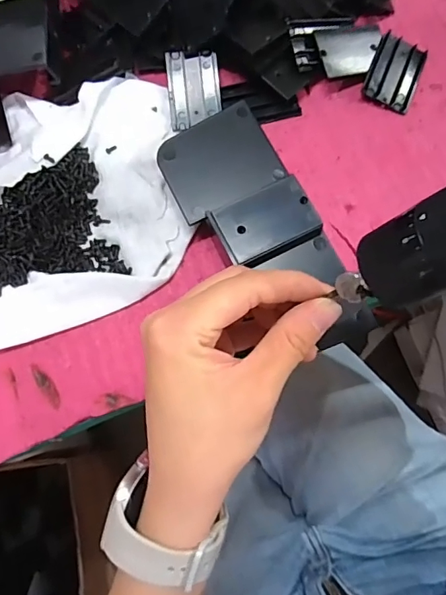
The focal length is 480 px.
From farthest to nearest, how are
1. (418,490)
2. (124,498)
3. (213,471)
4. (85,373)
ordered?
(418,490)
(85,373)
(124,498)
(213,471)

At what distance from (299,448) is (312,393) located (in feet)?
0.170

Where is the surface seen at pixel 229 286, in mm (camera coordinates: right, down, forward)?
(3, -6, 218)

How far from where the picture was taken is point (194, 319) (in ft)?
0.689

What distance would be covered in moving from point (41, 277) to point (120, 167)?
89 millimetres

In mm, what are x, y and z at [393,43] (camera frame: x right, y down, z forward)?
(122, -182, 330)

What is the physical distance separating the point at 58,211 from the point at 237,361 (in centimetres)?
17.1

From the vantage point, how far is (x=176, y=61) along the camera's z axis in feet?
1.073

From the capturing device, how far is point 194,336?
210 millimetres

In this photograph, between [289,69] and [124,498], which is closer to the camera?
[124,498]

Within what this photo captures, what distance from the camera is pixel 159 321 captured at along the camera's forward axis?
212 mm

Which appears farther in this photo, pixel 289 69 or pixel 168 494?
pixel 289 69

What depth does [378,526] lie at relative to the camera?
0.425 m

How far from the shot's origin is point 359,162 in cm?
32.0

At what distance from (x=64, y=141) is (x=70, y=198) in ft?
0.139

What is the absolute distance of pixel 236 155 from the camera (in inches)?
11.94

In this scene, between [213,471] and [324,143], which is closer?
[213,471]

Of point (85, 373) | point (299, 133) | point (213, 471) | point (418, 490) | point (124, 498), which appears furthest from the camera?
point (418, 490)

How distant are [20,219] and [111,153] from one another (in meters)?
0.074

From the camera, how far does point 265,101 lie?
0.335m

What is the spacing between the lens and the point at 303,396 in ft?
1.512

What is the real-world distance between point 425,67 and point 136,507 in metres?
0.340

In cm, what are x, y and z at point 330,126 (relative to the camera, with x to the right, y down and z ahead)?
(7.6, -12.1, 32.9)
